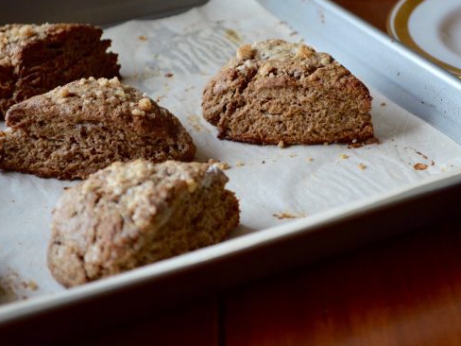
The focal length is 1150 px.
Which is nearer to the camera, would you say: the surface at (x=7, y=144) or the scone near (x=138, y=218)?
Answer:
scone near (x=138, y=218)
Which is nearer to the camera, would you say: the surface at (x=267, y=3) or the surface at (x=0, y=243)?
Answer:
surface at (x=0, y=243)
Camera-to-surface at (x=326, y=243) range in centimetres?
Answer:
49.6
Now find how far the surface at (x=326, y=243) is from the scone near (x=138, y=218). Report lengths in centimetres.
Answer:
8.2
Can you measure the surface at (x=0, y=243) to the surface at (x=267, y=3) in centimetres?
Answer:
28.1
